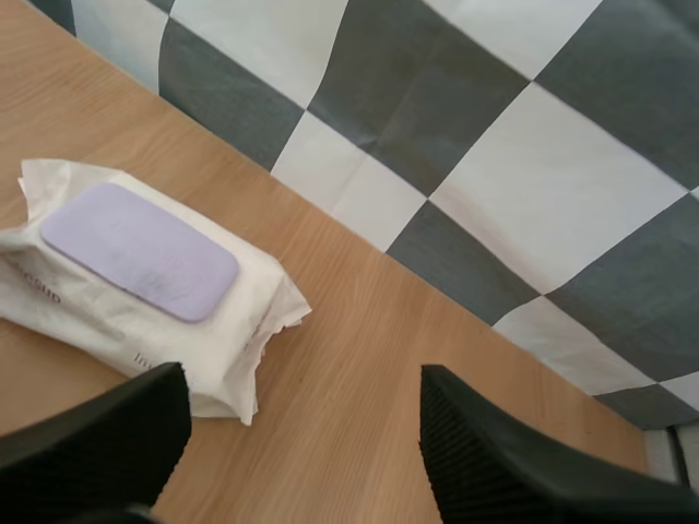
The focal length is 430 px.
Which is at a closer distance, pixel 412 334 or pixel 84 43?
pixel 412 334

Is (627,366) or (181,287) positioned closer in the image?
(181,287)

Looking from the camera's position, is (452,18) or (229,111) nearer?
(452,18)

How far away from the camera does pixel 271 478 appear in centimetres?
29.8

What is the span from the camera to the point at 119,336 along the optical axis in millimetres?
251

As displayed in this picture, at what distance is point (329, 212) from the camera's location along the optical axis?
479 millimetres

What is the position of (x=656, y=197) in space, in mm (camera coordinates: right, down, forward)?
(249, -57, 342)

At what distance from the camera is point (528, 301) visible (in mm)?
457

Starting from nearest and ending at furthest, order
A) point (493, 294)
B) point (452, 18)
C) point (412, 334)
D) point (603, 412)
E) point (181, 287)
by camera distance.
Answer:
point (181, 287), point (452, 18), point (412, 334), point (493, 294), point (603, 412)

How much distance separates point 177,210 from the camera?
1.020 ft

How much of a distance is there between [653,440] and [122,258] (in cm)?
59.6

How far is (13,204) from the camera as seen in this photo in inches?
12.72

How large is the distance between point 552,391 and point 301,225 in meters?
0.343

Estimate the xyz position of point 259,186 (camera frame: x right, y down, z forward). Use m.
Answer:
(-0.099, -0.086, 0.454)

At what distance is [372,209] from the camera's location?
0.467 meters

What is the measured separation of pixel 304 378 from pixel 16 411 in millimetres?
192

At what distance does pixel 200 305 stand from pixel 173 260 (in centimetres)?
3.5

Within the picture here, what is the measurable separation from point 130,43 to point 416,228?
0.363 metres

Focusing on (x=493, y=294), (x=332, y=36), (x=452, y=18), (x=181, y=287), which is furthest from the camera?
(x=493, y=294)

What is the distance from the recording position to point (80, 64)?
1.407 ft

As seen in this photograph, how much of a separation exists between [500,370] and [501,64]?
1.018ft

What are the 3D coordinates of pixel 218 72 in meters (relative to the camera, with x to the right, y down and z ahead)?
(-0.136, -0.199, 0.430)

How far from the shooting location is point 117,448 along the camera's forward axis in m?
0.083
